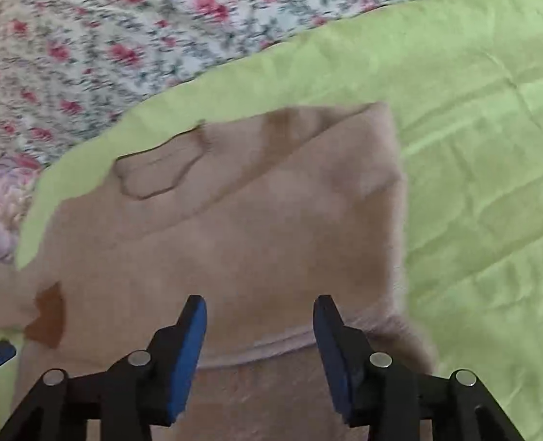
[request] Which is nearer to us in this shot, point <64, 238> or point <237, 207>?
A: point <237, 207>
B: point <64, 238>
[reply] A
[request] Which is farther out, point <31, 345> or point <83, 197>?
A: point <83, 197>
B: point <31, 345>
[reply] A
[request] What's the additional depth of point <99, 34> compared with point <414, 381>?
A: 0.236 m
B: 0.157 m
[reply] A
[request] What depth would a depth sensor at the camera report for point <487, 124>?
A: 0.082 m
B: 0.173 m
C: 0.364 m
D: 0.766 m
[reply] B
